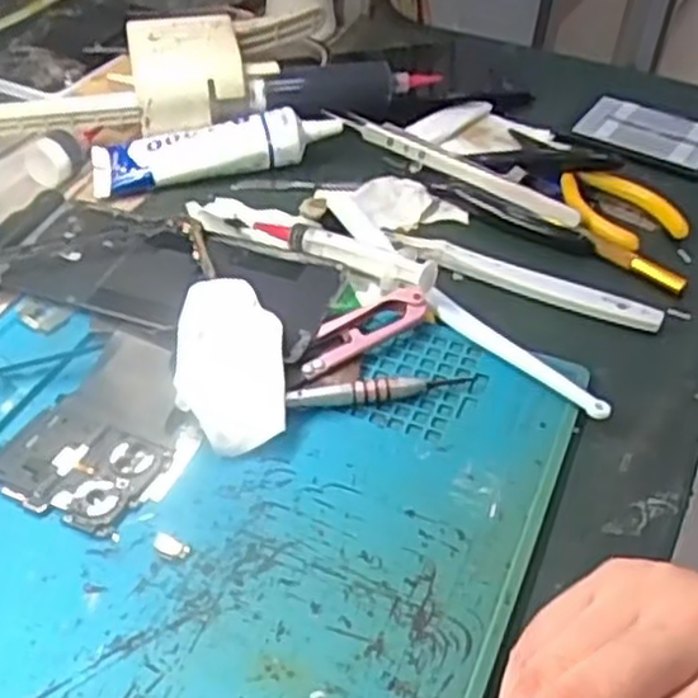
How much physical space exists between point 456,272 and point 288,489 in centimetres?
15.7

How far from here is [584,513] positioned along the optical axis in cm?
32.4

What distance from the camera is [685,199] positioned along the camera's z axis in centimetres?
48.5

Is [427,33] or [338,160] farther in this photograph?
[427,33]

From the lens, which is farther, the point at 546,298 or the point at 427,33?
the point at 427,33

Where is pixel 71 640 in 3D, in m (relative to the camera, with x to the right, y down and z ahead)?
(-0.090, 0.094, 0.276)

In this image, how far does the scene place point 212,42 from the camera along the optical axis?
0.503 meters

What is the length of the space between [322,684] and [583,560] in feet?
0.347

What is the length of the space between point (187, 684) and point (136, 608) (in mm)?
34

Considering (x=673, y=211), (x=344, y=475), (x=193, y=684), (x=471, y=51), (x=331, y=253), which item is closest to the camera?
(x=193, y=684)

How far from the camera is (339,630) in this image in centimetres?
28.3

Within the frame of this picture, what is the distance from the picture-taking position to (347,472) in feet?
1.097

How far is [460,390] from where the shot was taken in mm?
369

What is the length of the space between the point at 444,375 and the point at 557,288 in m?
0.083

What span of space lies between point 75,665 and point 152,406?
0.357 ft

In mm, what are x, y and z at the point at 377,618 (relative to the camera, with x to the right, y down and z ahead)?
(10, 90, 287)

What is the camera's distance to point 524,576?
11.86 inches

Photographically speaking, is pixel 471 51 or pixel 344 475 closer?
pixel 344 475

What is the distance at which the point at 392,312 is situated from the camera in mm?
399

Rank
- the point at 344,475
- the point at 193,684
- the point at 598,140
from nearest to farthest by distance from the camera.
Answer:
the point at 193,684 → the point at 344,475 → the point at 598,140

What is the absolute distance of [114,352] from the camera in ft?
1.179

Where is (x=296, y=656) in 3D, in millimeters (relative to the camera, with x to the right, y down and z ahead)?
(-17, 99, 275)

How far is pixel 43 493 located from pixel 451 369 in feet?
0.567
